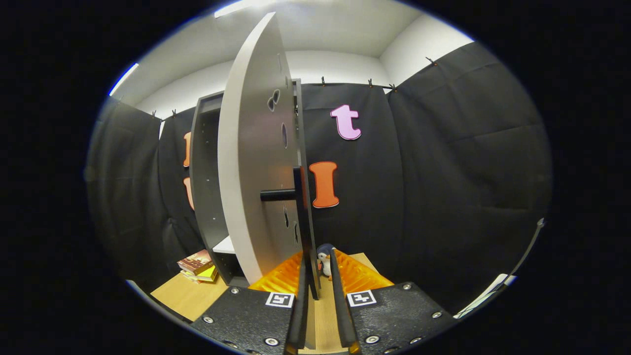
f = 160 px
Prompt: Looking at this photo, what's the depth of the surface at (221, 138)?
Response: Roughly 3.7 in from the viewpoint.

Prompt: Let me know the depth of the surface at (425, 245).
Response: Around 28.1 in.

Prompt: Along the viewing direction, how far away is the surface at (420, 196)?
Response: Roughly 30.5 in.

